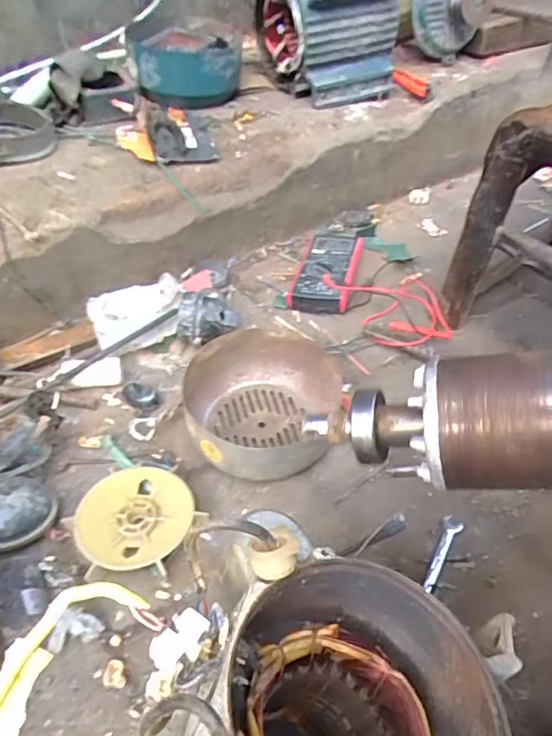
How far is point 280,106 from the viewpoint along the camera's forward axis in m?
1.033

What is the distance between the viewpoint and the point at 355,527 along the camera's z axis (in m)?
0.561

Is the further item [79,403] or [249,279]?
[249,279]

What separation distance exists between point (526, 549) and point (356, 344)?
34.7cm

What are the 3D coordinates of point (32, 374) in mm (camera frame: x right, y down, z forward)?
(-307, 8, 703)

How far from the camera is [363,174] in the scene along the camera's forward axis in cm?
102.1

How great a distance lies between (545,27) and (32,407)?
1346mm

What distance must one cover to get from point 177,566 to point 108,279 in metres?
0.455

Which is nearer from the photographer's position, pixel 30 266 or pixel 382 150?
pixel 30 266

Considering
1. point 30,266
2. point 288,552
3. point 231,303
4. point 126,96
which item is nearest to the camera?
point 288,552

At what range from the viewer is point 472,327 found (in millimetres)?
794

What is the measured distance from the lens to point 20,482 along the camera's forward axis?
0.547 metres

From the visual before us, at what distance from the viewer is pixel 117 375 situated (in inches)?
28.07

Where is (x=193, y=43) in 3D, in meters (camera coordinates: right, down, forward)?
(-0.148, -0.588, 1.029)

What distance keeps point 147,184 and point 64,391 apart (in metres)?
0.338

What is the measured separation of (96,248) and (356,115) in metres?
0.549

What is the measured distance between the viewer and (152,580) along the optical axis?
516 millimetres

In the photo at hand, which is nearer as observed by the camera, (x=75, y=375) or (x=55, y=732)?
(x=55, y=732)

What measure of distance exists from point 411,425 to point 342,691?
7.18 inches

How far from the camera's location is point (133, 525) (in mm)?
539

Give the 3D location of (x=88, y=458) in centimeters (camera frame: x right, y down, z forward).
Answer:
(-21.3, 10.4, 63.1)

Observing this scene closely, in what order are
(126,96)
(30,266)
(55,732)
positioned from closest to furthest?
(55,732) < (30,266) < (126,96)

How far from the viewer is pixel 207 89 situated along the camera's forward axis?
0.982 metres
